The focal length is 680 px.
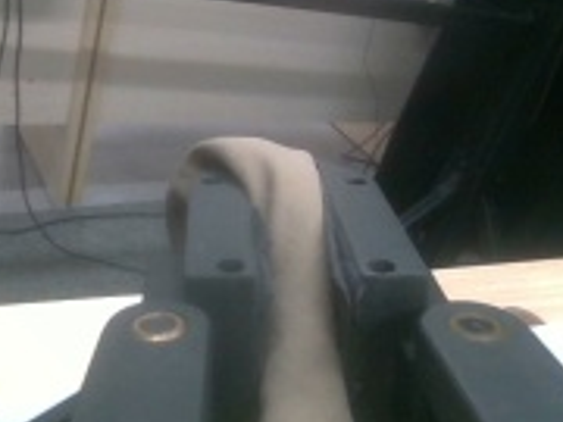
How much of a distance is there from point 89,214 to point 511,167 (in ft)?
3.40

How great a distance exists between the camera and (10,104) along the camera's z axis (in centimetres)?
137.2

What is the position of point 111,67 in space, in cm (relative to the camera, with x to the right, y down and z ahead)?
(-38.4, -32.4, 148.4)

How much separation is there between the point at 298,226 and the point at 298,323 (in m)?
0.01

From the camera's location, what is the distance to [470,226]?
69.17 inches

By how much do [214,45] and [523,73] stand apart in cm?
70.5

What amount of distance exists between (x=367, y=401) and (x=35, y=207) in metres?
1.62

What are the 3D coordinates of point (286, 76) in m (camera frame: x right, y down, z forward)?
(0.008, -0.350, 1.759)

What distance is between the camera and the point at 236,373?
82 millimetres

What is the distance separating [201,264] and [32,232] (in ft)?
5.02

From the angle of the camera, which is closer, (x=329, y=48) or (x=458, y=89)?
(x=458, y=89)

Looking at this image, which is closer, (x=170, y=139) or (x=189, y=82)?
(x=189, y=82)

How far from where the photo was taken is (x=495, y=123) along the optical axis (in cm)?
163.2

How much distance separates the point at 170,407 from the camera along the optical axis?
0.06m

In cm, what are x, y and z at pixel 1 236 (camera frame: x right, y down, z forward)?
(-62.6, 5.6, 146.5)

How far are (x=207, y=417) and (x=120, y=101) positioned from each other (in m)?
1.56

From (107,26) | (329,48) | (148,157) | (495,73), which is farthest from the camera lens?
(148,157)

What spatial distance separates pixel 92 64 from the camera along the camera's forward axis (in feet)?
4.74

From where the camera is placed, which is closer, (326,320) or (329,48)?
(326,320)

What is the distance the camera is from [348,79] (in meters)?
1.86

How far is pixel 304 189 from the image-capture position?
0.10 meters

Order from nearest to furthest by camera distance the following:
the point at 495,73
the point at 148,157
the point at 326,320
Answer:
the point at 326,320 → the point at 495,73 → the point at 148,157

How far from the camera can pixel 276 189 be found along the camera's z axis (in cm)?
10.4
